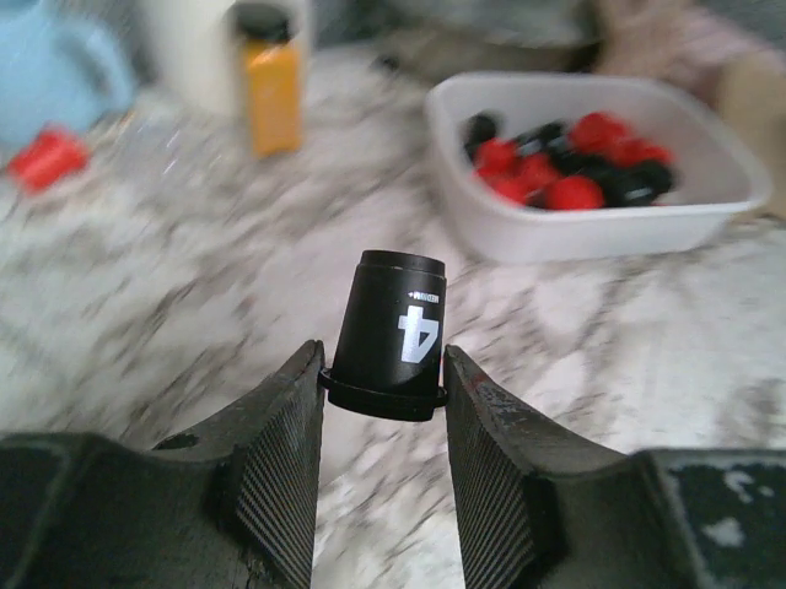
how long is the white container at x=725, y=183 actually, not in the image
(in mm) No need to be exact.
Looks like 250 mm.

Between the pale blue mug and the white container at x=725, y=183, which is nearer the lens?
The pale blue mug is closer to the camera.

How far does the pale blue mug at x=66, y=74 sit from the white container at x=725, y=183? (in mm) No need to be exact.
It's about 506 mm.

